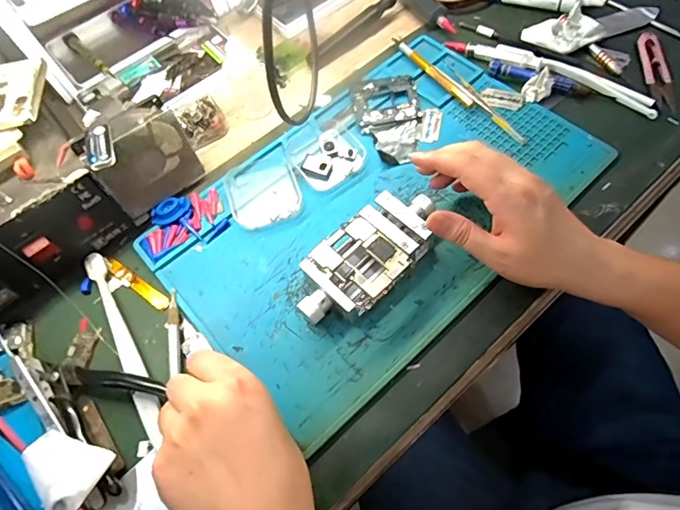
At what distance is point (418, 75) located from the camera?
1.559 feet

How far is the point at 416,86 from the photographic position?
1.543ft

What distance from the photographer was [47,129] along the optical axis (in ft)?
1.268

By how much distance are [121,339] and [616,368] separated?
52.8 cm

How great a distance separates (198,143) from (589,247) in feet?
1.231

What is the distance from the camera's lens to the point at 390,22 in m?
0.529

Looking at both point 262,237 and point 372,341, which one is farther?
point 262,237

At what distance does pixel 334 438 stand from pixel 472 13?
0.479 meters

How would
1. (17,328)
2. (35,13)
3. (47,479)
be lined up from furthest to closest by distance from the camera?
(35,13) → (17,328) → (47,479)

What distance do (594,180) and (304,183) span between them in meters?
0.259

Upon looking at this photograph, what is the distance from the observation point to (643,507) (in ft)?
1.186

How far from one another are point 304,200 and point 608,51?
348 millimetres

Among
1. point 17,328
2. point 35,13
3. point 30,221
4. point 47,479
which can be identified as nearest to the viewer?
point 47,479

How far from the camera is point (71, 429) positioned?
0.342 meters

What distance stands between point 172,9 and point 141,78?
0.108 m

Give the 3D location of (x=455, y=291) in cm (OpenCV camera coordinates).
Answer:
(9.3, 2.9, 36.2)

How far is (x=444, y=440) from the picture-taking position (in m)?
0.525

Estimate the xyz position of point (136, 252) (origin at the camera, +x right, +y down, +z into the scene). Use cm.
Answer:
(-17.8, -0.2, 41.6)

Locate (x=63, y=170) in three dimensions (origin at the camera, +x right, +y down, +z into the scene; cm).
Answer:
(-20.9, -6.4, 36.1)

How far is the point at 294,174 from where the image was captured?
43.1 cm

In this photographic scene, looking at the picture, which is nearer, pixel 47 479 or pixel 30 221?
pixel 47 479

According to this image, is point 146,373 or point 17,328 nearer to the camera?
point 146,373

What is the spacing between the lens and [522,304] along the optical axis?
352 mm
